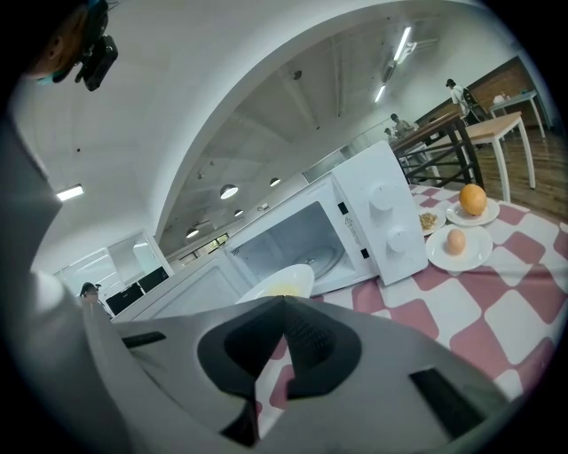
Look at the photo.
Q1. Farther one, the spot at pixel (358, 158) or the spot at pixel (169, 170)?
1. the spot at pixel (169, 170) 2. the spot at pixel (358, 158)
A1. 1

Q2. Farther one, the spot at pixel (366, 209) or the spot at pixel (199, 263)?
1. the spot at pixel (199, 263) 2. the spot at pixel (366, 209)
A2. 1

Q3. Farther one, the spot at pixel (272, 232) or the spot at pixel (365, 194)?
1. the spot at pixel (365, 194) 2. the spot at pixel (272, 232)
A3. 2

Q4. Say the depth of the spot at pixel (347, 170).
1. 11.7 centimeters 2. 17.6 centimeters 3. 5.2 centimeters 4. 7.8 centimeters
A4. 2

